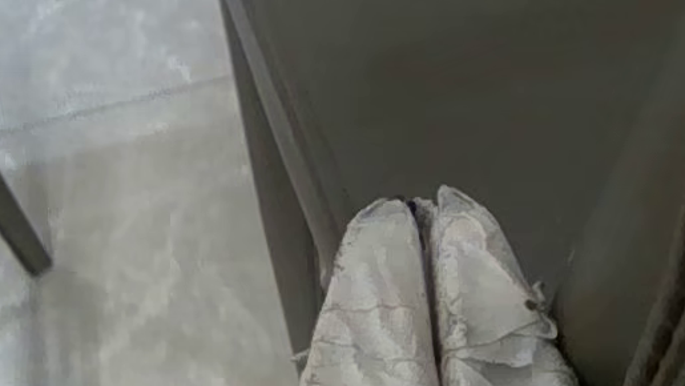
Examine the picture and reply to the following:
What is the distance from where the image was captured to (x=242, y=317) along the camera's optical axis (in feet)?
3.046

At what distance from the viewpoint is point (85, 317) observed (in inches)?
37.10

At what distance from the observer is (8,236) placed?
0.915m

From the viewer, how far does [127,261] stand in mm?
989

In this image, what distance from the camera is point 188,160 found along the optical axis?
1.089 meters

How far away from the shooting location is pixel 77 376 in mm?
894

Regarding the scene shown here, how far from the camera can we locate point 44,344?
92.3 centimetres

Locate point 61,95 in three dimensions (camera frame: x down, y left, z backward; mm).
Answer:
(-130, 378, -1184)

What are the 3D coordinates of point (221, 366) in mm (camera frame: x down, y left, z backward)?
(182, 125, -890)

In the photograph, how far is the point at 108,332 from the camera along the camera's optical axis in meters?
0.927

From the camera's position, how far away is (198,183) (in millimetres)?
1063

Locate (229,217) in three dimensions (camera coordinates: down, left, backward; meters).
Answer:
(0.031, 0.132, -1.021)
